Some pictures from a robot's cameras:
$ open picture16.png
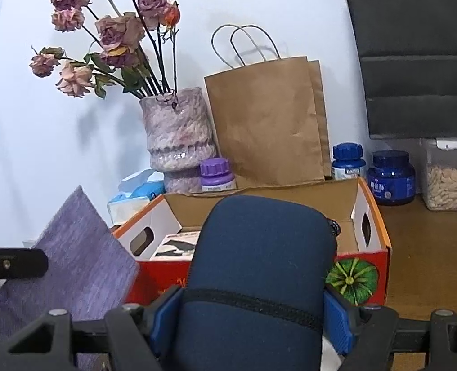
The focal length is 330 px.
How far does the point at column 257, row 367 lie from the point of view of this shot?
9.9 cm.
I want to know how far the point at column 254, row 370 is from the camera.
9.8 cm.
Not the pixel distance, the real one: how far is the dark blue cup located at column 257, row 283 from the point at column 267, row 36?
57.3 cm.
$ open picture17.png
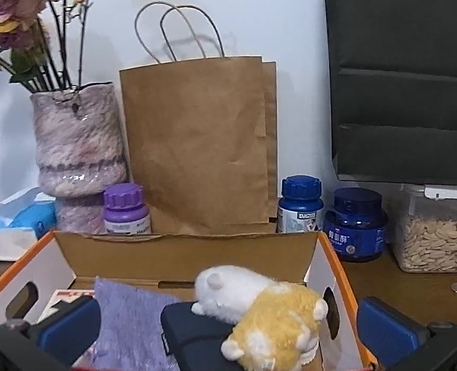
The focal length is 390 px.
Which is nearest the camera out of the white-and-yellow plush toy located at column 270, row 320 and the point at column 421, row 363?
The point at column 421, row 363.
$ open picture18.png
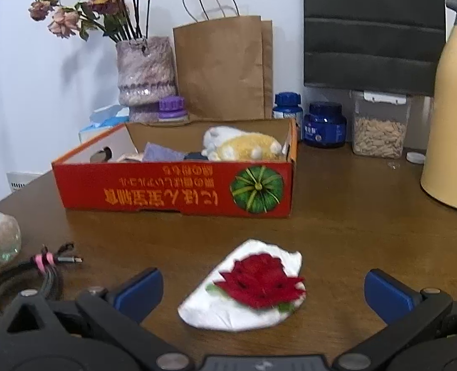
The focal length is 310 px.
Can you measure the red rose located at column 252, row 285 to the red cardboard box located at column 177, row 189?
18.5 cm.
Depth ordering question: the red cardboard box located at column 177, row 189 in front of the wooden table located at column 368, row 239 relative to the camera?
No.
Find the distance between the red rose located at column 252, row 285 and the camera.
19.6 cm.
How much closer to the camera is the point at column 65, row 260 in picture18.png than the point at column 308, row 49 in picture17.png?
24.1 cm.
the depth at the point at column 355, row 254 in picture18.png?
27.4 cm.
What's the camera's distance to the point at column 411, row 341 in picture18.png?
5.6 cm.
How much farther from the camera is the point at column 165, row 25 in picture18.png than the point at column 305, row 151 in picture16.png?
10.5 cm.
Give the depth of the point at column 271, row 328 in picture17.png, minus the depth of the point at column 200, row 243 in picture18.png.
-5.3 cm.
